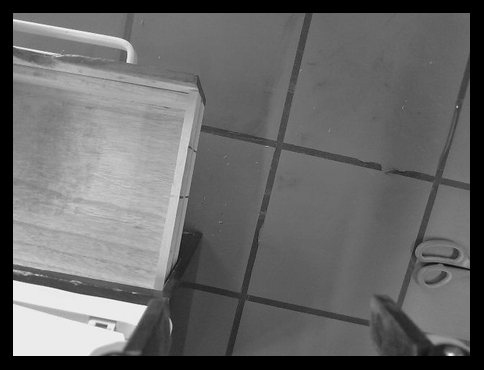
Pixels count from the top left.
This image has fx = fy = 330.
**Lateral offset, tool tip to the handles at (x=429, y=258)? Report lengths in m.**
right by 0.263

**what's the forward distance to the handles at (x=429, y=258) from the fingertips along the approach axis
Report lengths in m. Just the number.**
0.328

